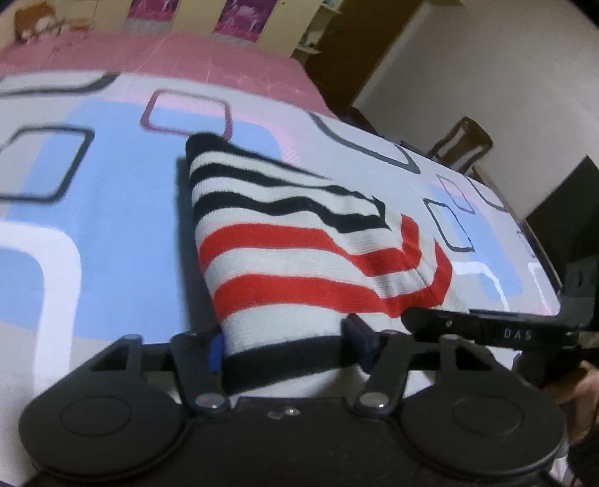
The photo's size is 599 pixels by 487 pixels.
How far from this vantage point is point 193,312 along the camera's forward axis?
0.519 ft

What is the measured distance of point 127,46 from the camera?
3.370 ft

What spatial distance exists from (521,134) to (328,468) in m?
2.584

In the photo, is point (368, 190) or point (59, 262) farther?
point (368, 190)

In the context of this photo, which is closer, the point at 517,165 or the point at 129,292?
the point at 129,292

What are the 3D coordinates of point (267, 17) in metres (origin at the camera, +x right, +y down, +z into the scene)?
(-0.234, -1.972, 1.669)

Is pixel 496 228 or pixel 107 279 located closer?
pixel 107 279

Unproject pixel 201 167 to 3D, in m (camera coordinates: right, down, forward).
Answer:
(-0.065, -0.061, 0.178)

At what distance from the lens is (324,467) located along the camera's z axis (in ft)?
0.140

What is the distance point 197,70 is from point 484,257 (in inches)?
51.24

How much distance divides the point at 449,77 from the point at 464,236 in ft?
8.787

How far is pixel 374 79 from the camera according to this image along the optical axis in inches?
112.26

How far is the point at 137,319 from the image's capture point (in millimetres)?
138

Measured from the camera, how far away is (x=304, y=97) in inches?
48.64

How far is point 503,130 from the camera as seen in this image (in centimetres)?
168.3

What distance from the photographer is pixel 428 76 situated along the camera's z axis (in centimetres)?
225.3

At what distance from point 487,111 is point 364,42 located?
1523 millimetres

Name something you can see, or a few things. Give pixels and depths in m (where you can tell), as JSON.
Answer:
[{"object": "small striped garment", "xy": [300, 254]}, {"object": "wooden chair", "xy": [463, 144], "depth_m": 2.028}, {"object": "patterned bedspread", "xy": [93, 209], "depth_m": 0.163}, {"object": "pink sheet", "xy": [150, 56], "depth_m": 1.001}]
